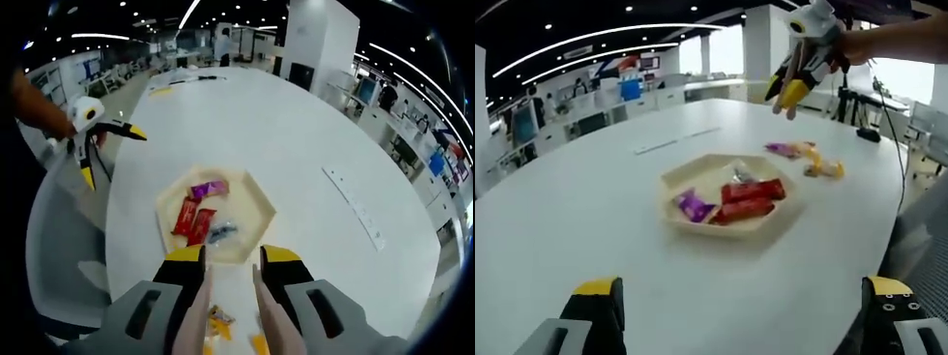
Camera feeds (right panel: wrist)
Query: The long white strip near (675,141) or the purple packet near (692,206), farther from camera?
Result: The long white strip
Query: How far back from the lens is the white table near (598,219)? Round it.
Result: 31 centimetres
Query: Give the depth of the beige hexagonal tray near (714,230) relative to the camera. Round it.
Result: 24 centimetres
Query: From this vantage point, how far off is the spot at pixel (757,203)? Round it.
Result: 28 centimetres
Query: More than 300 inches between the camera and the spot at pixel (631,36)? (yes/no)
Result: No
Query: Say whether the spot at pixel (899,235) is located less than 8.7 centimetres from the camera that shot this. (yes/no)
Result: No
